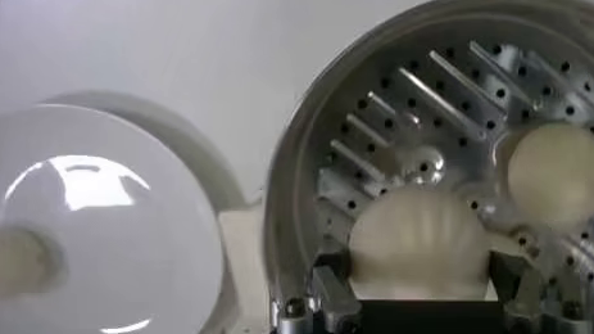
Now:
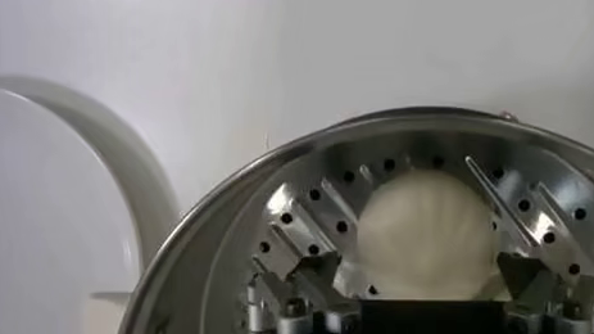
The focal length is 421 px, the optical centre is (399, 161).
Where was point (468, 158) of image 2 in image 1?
[472, 42]
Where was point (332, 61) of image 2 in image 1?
[333, 10]
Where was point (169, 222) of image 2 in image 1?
[229, 183]
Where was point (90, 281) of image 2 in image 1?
[175, 249]
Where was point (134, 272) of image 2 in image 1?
[211, 230]
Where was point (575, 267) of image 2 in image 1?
[570, 109]
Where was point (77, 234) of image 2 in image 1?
[154, 212]
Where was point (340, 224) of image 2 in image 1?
[385, 120]
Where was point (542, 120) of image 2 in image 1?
hidden
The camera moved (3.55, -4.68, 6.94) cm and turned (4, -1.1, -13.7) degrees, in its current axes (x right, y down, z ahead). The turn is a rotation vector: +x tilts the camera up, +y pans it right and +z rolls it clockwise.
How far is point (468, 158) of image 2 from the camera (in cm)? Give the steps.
Match in image 1: (472, 42)
Lens distortion: small
Corrected for the turn = (472, 42) rotated by (-4, 1.1, 13.7) degrees = (501, 94)
Parallax in y = 94 - 158 = -64 px
Pixels from centre = 94 - 161 = -67 px
Depth = (focal length * move down - pixels from centre * move ahead) / parallax = (421 * (-4.68) - (-67) * 6.94) / (-64) = (-1970.28 - (-464.98)) / (-64) = -1505.3 / (-64) = 23.5 cm
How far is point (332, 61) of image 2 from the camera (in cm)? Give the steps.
Match in image 1: (333, 10)
Lens distortion: small
Corrected for the turn = (333, 10) rotated by (-4, 1.1, 13.7) degrees = (376, 32)
Parallax in x = 376 - 332 = 44 px
Pixels from centre = 376 - 399 = -23 px
Depth = (focal length * move right - pixels from centre * move ahead) / parallax = (421 * 3.55 - (-23) * 6.94) / 44 = (1494.55 - (-159.62)) / 44 = 1654.17 / 44 = 37.6 cm
